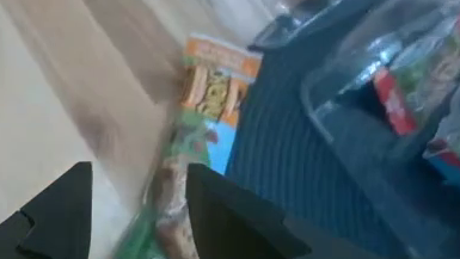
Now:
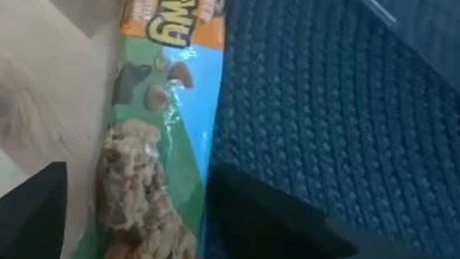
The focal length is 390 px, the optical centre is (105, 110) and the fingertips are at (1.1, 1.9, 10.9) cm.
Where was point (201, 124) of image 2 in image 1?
[219, 165]
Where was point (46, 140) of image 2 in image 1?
[121, 156]
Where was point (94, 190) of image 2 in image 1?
[151, 190]
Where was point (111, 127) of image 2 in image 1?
[168, 155]
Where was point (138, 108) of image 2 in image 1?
[186, 148]
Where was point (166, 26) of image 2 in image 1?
[207, 108]
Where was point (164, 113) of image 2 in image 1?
[200, 154]
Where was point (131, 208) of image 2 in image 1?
[175, 202]
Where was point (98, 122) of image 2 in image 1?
[154, 152]
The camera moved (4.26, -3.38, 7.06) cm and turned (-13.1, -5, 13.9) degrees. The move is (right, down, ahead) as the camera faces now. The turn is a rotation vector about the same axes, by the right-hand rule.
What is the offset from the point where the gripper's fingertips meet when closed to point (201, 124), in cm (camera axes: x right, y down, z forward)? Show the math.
In image 1: (219, 165)
Lens distortion: small
With the camera's turn undone = (219, 165) rotated by (13.1, 5, -13.9) degrees = (256, 42)
Parallax in y = 42 - 124 = -82 px
Pixels from centre = 42 - 110 = -68 px
Depth = (focal length * move down - pixels from centre * move ahead) / parallax = (390 * (-3.38) - (-68) * 7.06) / (-82) = (-1318.2 - (-480.08)) / (-82) = -838.12 / (-82) = 10.2 cm
Right of the camera = (x - centre x) * depth / focal length = (201 - 105) * 10.2 / 390 = 2.5 cm
Down from the camera = (y - centre y) * depth / focal length = (124 - 110) * 10.2 / 390 = 0.4 cm
From the fingertips = (right, down, depth) - fingertips = (2.5, 0.4, 10.2) - (1.1, 1.9, 10.9) = (1.4, -1.5, -0.7) cm
Is that point where the fingertips would close? maybe
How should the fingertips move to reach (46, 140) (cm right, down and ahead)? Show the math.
In image 1: (121, 156)
Lens distortion: small
With the camera's turn undone = (121, 156) rotated by (13.1, 5, -13.9) degrees = (155, 58)
Parallax in x = 155 - 46 = 109 px
Pixels from centre = 155 - 105 = 50 px
Depth = (focal length * move right - pixels from centre * move ahead) / parallax = (390 * 4.26 - 50 * 7.06) / 109 = (1661.4 - 353) / 109 = 1308.4 / 109 = 12.0 cm
Right of the camera = (x - centre x) * depth / focal length = (46 - 105) * 12.0 / 390 = -1.8 cm
Down from the camera = (y - centre y) * depth / focal length = (140 - 110) * 12.0 / 390 = 0.9 cm
From the fingertips = (right, down, depth) - fingertips = (-1.8, 0.9, 12.0) - (1.1, 1.9, 10.9) = (-2.9, -1.0, 1.1) cm
Is that point where the fingertips would close? maybe
